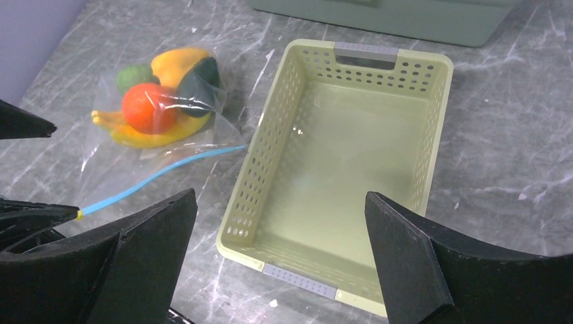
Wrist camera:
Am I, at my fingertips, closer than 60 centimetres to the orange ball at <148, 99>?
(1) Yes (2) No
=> 1
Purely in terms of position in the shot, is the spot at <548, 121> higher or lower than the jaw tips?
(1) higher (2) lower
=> 1
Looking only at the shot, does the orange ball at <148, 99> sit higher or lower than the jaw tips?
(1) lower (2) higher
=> 2
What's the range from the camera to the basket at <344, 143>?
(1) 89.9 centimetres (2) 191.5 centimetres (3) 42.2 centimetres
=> 3
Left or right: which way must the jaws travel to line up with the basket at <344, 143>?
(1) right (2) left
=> 1
